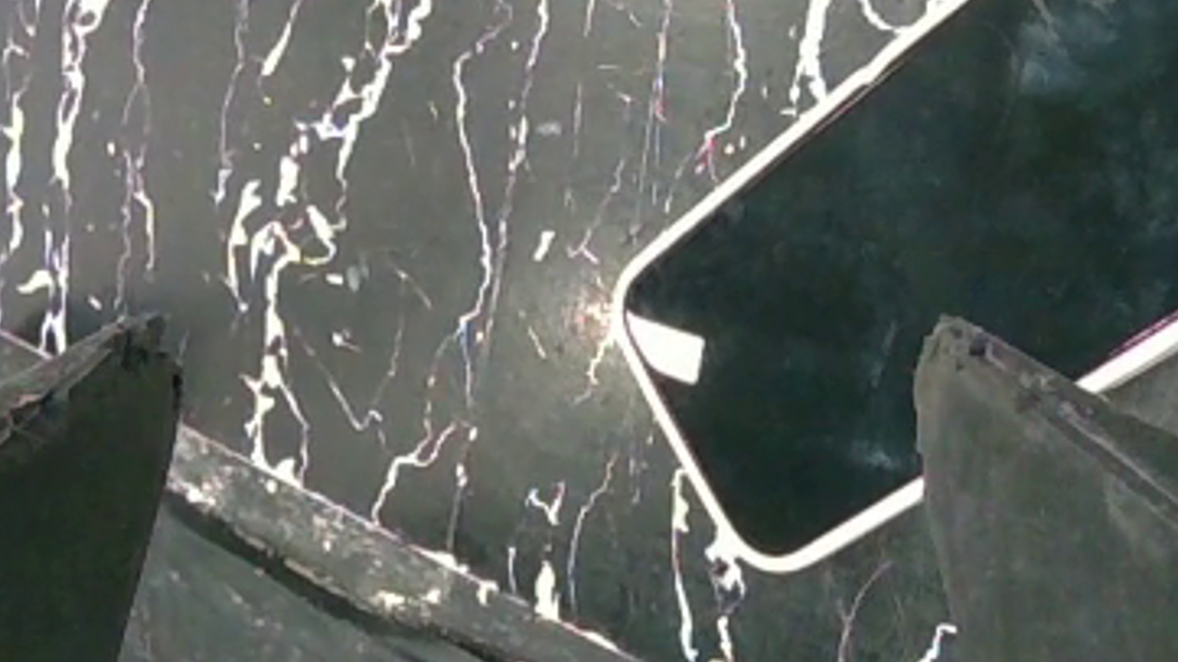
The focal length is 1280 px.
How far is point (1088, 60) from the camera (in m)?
0.229
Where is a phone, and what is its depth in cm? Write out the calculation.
Position in the image: (1133, 132)
Edges: (898, 45), (1106, 387)
Apparent size = √((1106 − 898)² + (387 − 45)²) = 400 px
True size ≈ 7.4 cm
Distance from the camera = focal length × true size / apparent size = 1280 × 7.4 / 400 = 23.7 cm
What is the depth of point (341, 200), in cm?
36.7
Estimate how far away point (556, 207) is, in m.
0.318
